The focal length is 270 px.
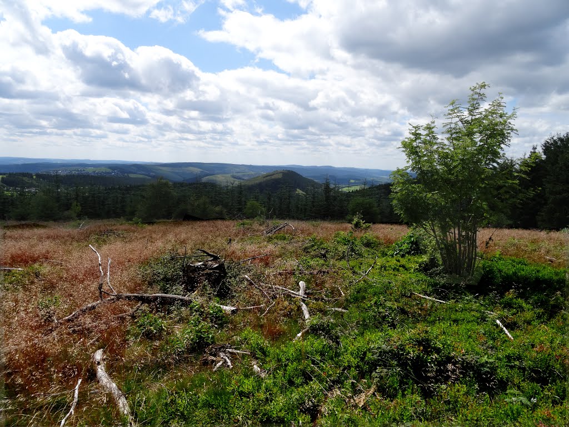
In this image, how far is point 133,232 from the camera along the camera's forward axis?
18.0 meters

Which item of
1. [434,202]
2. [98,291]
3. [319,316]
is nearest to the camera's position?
[319,316]

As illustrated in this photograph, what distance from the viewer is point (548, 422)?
293 cm

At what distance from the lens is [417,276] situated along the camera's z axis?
29.6 ft

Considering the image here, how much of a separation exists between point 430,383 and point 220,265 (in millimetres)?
6326

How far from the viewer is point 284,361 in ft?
14.3

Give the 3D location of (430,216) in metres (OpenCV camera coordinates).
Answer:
(4.85, 0.10, 8.87)

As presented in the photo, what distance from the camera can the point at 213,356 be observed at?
16.2ft

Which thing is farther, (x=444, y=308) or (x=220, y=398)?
(x=444, y=308)

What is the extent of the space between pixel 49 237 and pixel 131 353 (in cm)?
1509

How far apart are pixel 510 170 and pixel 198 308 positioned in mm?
9864

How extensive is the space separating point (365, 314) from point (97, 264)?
8.91 metres

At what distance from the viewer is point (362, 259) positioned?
11148mm

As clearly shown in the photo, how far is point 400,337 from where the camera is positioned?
14.2 ft

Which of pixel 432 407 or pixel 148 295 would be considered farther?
pixel 148 295

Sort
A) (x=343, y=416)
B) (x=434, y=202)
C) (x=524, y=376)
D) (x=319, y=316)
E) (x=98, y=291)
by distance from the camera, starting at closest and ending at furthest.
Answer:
(x=343, y=416)
(x=524, y=376)
(x=319, y=316)
(x=98, y=291)
(x=434, y=202)

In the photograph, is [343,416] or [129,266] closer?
[343,416]

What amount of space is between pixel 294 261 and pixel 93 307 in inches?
256

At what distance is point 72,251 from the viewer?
11.4 m

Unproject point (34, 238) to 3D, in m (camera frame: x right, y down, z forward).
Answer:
(-13.40, 1.35, 14.29)

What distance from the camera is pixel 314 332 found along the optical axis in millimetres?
5543

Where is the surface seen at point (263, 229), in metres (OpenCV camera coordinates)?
(-1.40, 1.04, 17.48)

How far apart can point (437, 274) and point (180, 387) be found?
840 centimetres
